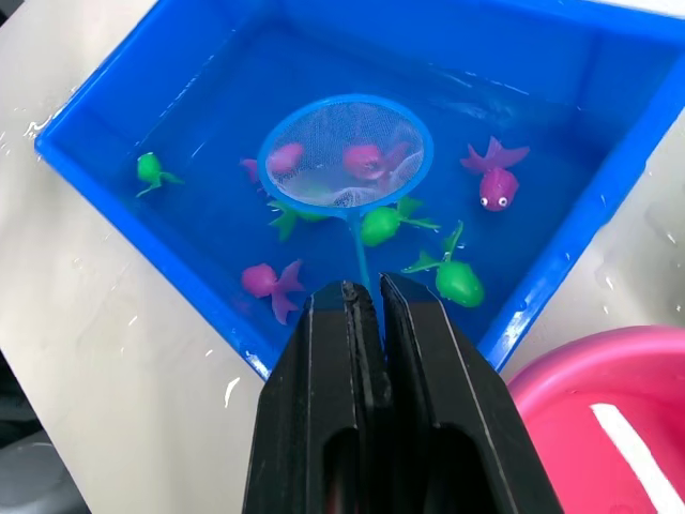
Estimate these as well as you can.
Who is nearer to the camera, pixel (x=227, y=312) or pixel (x=156, y=453)?
=> The nearer one is pixel (x=227, y=312).
Depth to pixel (x=579, y=372), please.
=> Close to 14 centimeters.
Check if pixel (x=17, y=349) is closer to camera than pixel (x=637, y=474). Write 1 for yes and 0 for no.
=> 0
Determine the distance from pixel (x=579, y=372) to pixel (x=227, y=312).
=> Roughly 13 centimeters in a straight line.
If I drew a straight line from pixel (x=369, y=79) to pixel (x=17, y=349), how long would it be?
=> About 32 centimeters apart.
